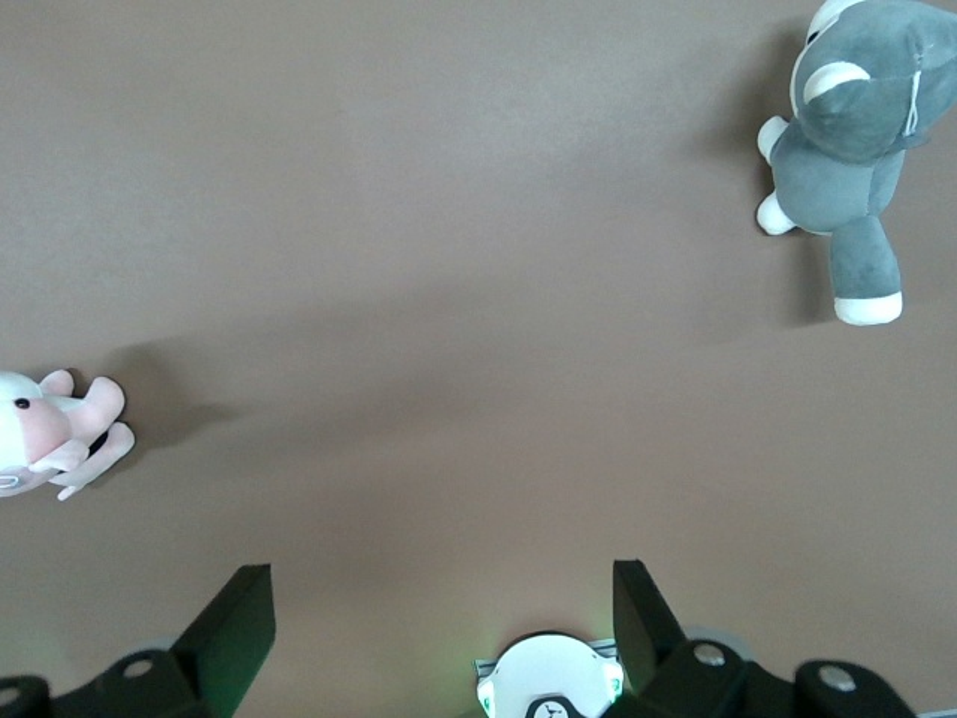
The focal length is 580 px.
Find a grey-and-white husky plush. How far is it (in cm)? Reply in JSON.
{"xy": [853, 165], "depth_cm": 47.6}
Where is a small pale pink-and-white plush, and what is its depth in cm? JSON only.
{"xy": [36, 433], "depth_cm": 51.7}
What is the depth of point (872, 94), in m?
0.416
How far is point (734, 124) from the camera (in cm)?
56.1
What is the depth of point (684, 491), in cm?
67.2
